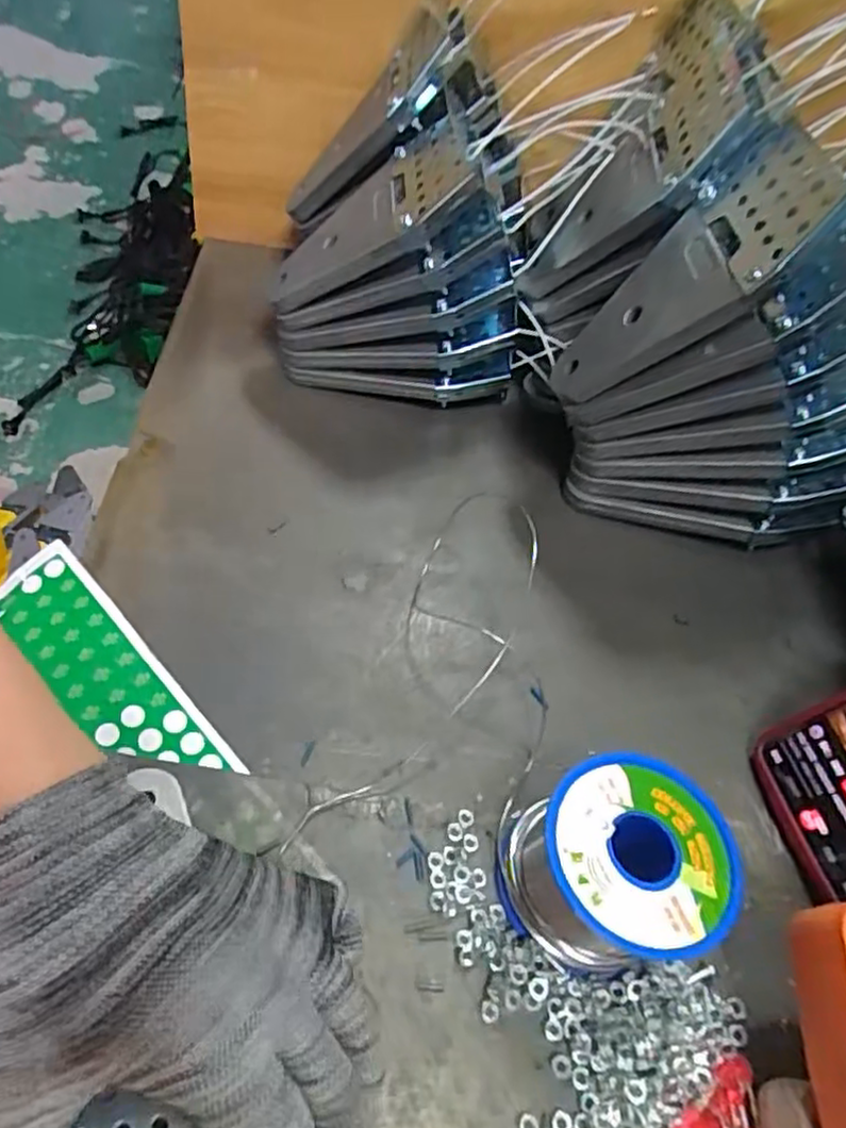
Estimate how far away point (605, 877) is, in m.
0.24
